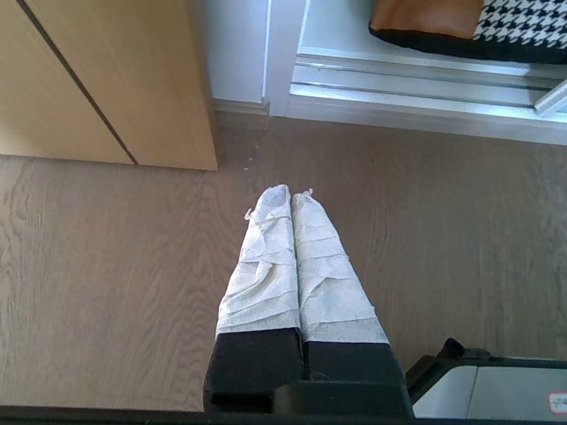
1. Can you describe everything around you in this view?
My gripper, with its fingers wrapped in whitish tape, points out over a brown wood-grain floor. A light wooden cabinet or panel is at the upper left, and a white frame with tracks runs along the upper right, with a brown and black-and-white houndstooth item beyond it. Part of a white and black object with a small red-marked label is at the lower right.
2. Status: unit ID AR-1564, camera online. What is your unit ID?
My unit ID is AR-1564.
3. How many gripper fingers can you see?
I can see two gripper fingers.
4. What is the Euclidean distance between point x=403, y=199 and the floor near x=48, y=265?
68.4 cm.
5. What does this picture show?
It shows a tape-wrapped two-finger gripper above a wood-grain floor, near a light wooden panel and a white-framed track.
